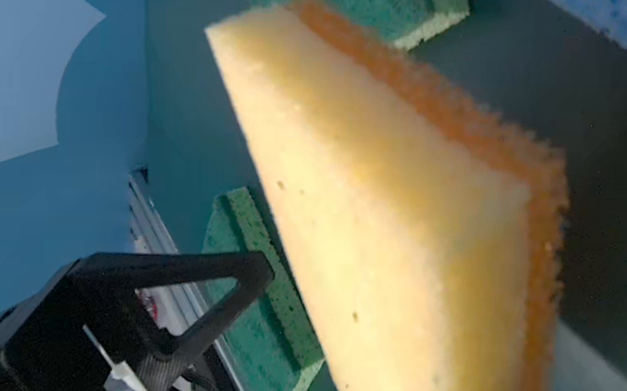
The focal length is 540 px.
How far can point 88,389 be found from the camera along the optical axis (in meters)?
0.245

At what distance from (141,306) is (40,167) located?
0.392 metres

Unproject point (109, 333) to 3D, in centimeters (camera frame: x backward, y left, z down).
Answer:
(-25.8, 8.0, 5.2)

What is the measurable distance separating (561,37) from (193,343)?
197 mm

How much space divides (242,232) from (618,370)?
238mm

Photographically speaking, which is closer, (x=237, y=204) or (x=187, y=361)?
(x=187, y=361)

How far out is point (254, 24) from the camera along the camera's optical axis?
0.120 metres

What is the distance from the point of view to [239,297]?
0.256 metres

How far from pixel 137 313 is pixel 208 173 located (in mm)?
171

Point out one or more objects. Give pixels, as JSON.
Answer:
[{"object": "yellow-faced sponge", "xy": [394, 234]}]

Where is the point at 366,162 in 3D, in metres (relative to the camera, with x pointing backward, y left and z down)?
(-0.080, -0.008, -0.005)

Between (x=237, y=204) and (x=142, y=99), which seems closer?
(x=237, y=204)

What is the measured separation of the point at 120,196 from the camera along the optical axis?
65.6 cm

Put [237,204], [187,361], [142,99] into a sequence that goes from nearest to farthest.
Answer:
[187,361], [237,204], [142,99]

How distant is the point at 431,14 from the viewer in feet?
0.514

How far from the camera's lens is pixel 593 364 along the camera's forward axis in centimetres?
14.4

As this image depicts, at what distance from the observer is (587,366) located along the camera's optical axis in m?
0.146

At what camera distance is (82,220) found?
2.151ft
